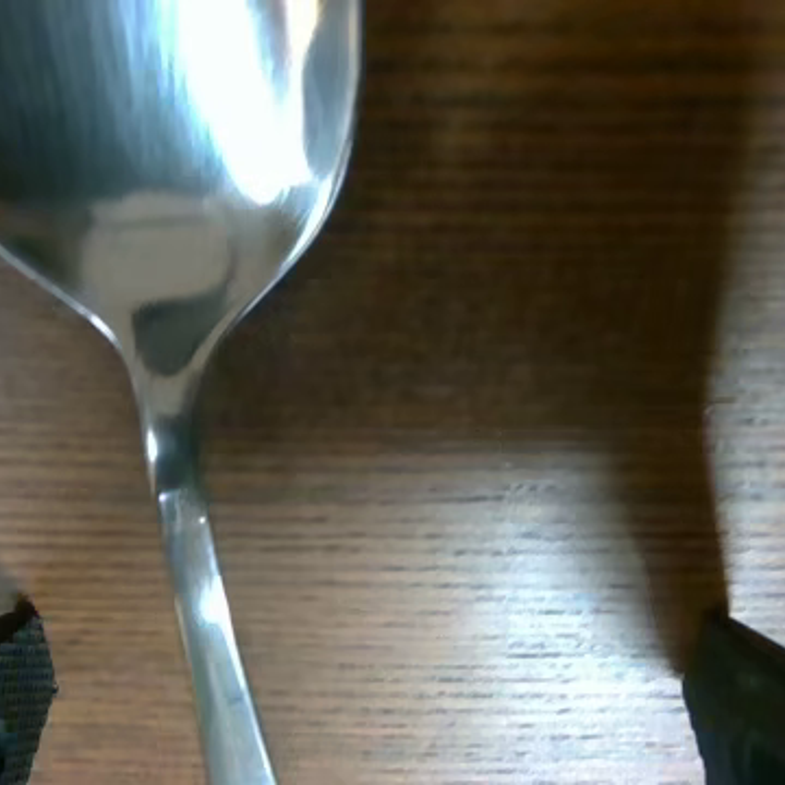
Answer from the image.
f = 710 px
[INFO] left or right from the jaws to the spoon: left
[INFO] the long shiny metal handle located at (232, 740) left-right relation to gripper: left
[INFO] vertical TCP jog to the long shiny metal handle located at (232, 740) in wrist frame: down 2 centimetres
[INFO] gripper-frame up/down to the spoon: up 7 centimetres
